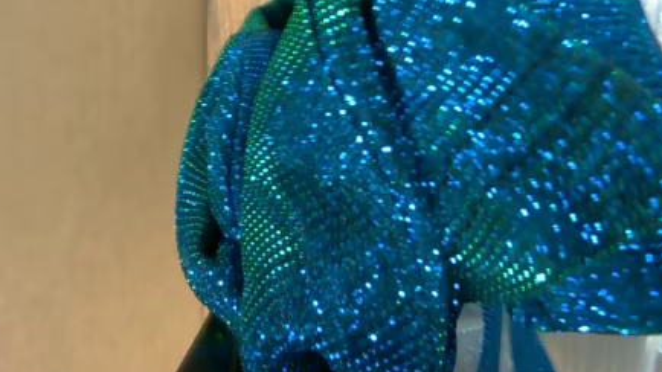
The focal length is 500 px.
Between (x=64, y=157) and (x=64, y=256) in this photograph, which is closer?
(x=64, y=157)

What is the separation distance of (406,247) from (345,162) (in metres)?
0.017

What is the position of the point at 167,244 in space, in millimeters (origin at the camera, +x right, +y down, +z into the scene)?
(-150, 54, 443)

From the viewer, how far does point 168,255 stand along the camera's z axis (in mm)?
450

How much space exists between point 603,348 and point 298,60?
0.326 metres

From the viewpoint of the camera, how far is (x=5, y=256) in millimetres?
308

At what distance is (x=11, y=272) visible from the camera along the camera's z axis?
0.314 meters

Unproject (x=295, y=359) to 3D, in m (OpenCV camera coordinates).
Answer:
(-0.005, 0.025, 0.074)

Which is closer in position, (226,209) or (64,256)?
(226,209)

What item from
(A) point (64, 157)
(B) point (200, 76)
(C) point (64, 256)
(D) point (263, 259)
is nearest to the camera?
(D) point (263, 259)

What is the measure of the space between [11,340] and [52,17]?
225 mm

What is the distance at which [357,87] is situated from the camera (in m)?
0.087

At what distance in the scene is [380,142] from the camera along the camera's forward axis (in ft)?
0.280

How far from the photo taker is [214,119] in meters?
0.091

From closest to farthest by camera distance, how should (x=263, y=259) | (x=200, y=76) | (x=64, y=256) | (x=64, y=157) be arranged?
(x=263, y=259)
(x=64, y=157)
(x=64, y=256)
(x=200, y=76)

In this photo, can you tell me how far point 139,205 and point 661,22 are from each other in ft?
1.203

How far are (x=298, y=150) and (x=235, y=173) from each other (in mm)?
12

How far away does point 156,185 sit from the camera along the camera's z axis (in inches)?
16.11

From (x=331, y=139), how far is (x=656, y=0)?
0.257 metres

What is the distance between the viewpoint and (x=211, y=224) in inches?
3.55

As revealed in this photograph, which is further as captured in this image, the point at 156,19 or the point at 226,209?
the point at 156,19

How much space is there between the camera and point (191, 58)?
0.402 m

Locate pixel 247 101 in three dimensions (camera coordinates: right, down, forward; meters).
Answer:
(-0.016, -0.016, 0.091)
